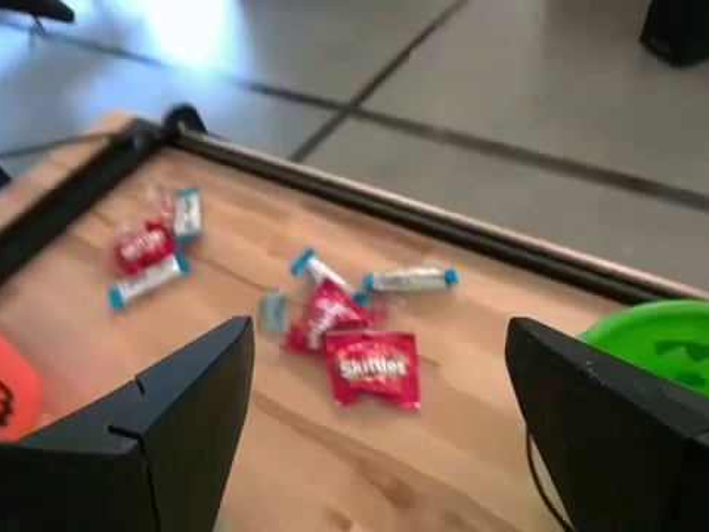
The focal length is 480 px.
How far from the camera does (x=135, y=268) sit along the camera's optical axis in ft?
1.786

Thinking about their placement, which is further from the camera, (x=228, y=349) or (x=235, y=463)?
(x=235, y=463)

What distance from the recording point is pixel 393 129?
6.650 ft

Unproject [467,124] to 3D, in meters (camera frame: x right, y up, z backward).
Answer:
(0.459, 0.575, -1.963)

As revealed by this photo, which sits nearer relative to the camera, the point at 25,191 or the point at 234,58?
the point at 25,191

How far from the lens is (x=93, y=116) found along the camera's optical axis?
2.570m

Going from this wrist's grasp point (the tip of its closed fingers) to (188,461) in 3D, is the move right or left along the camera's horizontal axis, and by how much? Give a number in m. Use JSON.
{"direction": "left", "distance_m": 0.034}

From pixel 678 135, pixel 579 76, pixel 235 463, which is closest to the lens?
pixel 235 463

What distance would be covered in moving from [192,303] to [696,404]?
50.3cm

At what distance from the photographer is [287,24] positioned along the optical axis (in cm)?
281.7

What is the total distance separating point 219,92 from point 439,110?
1.168 m

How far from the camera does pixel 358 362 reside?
417 millimetres

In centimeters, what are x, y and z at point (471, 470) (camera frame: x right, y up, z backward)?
(8.9, -15.5, -36.7)

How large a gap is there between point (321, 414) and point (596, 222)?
1406 millimetres

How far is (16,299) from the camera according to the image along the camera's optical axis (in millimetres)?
569

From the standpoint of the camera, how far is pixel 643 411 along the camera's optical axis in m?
0.066

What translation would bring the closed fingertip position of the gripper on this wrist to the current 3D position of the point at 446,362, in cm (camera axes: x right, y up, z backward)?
(7.2, -6.7, -31.5)

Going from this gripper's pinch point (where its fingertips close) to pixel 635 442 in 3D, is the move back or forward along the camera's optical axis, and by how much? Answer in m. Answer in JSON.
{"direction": "back", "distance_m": 0.042}

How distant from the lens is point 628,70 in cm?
200.0

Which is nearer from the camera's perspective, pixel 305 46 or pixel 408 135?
pixel 408 135

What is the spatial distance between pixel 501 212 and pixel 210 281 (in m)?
1.299

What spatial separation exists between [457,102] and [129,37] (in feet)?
7.716

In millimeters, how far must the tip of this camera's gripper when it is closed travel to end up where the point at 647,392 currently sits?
52

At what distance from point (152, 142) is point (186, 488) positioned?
715 mm

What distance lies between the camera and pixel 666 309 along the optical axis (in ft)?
0.915

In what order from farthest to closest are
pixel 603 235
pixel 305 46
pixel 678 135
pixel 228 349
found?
pixel 305 46
pixel 678 135
pixel 603 235
pixel 228 349

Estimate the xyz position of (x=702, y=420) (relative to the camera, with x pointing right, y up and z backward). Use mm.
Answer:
(45, -20, -63)
